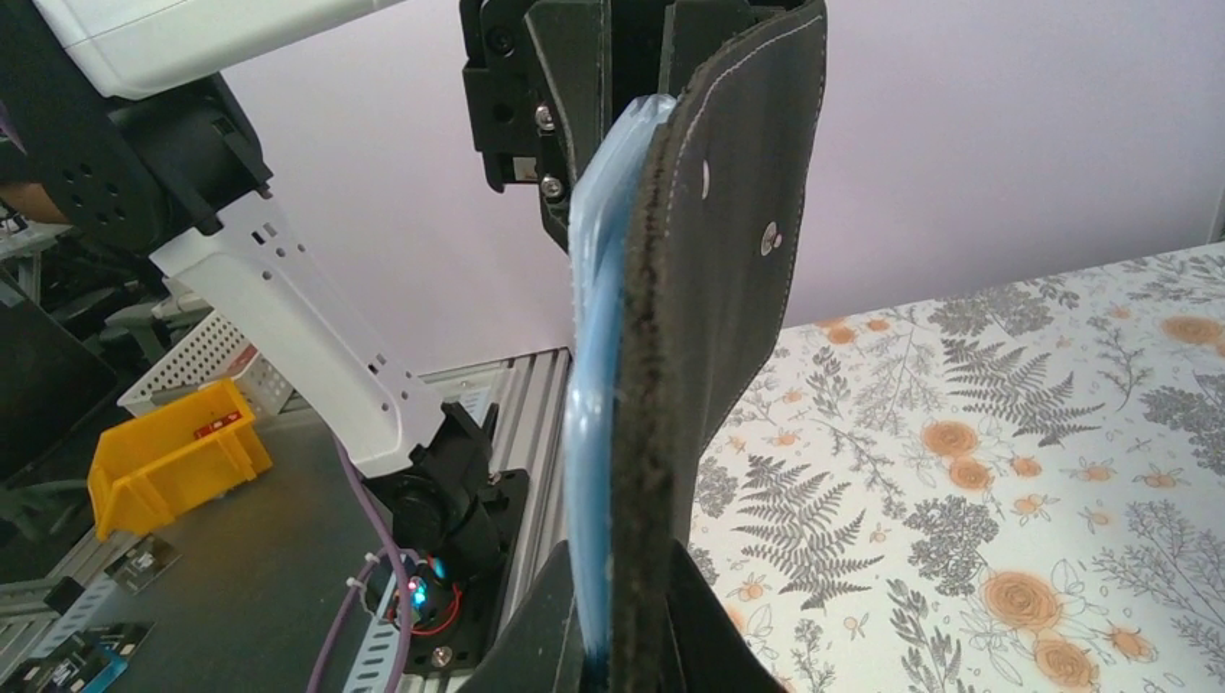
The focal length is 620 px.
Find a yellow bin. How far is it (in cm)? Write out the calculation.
Position in the image: (176, 455)
Edge pixels: (91, 497), (251, 427)
Apparent span = √((251 - 91)² + (497 - 427)²) = 175 px
Actual span ≈ 19.0 cm
Distance = focal length × actual span / apparent span = 620 × 19.0 / 175 = 67.3 cm
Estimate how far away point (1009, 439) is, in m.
0.490
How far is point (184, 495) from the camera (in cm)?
69.0
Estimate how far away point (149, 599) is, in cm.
61.5
